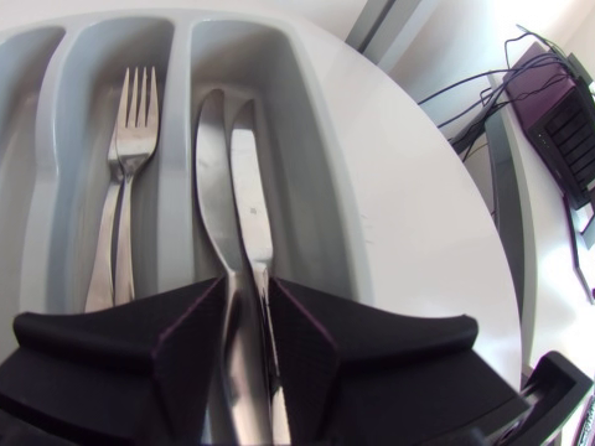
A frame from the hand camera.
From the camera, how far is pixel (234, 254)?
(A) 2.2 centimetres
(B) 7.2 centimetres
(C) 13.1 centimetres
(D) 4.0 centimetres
(C) 13.1 centimetres
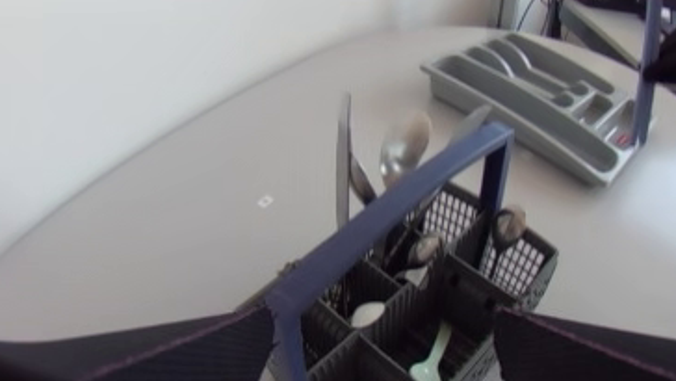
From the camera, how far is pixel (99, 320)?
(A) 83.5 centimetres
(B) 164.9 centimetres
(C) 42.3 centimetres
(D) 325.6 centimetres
(C) 42.3 centimetres
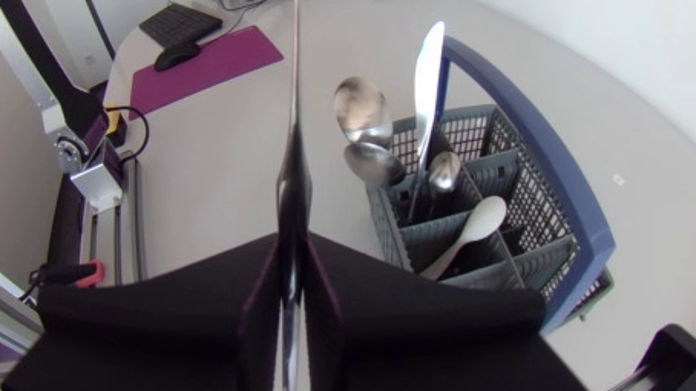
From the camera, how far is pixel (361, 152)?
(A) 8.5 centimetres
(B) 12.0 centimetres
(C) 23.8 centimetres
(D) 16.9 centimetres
(C) 23.8 centimetres
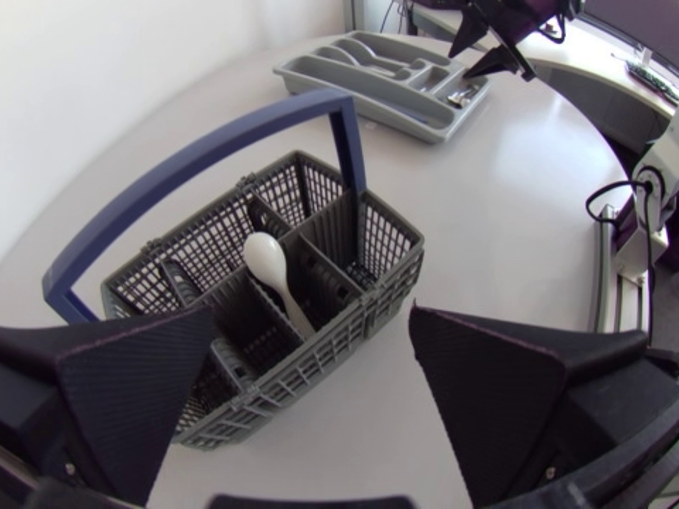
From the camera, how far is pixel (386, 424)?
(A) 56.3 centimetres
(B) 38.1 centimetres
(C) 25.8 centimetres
(C) 25.8 centimetres
